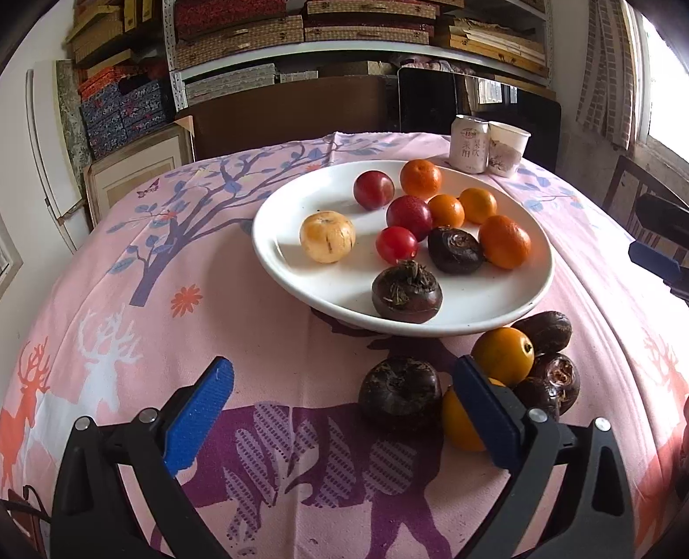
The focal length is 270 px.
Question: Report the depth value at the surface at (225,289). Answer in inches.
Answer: That's 7.9 inches.

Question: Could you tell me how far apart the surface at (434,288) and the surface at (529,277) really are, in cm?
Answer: They're about 9.3 centimeters apart.

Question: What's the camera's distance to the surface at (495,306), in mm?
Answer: Maybe 163 millimeters.

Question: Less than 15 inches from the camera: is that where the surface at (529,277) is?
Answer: yes

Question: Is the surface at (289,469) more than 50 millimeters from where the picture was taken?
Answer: yes

